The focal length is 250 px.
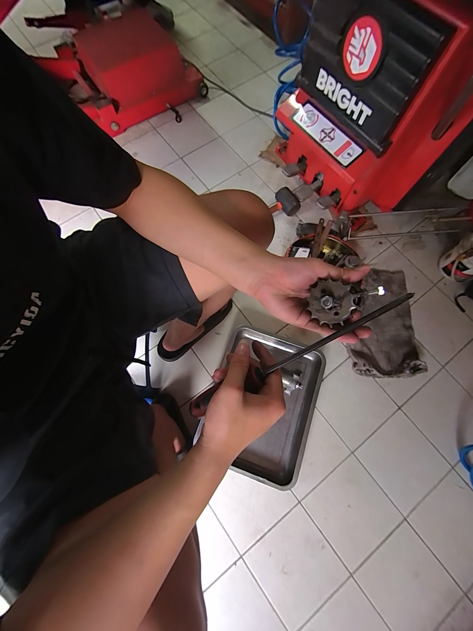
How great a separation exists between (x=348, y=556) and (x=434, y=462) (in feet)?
1.146

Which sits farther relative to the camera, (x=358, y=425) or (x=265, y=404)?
(x=358, y=425)

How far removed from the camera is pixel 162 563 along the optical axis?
8.60 inches

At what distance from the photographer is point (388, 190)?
87.0cm

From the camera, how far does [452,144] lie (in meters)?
0.648

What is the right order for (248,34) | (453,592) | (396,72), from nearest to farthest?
(396,72) < (453,592) < (248,34)

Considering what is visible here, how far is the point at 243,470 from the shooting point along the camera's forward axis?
65.0cm

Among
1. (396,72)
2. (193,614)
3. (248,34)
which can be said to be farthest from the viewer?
(248,34)

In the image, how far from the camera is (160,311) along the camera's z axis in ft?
1.400

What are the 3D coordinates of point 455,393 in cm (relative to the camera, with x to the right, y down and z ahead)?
(66.8, 23.7, 75.2)

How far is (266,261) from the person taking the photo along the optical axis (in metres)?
0.307

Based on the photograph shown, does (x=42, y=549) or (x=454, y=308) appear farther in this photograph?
(x=454, y=308)

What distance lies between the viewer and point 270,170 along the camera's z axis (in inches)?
38.22

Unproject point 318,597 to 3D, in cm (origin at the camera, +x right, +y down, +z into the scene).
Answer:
(20.4, 69.8, 60.9)

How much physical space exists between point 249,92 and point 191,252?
1133 mm

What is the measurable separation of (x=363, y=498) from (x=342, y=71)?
3.614 feet

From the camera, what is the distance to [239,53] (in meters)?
1.141

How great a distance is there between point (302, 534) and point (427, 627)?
1.150ft

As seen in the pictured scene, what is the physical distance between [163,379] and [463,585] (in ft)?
3.069

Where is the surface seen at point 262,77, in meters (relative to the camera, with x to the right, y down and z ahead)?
(0.118, -1.072, 1.106)

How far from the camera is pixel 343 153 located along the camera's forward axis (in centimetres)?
68.9

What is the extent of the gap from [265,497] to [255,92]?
1493mm

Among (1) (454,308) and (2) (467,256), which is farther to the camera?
(1) (454,308)
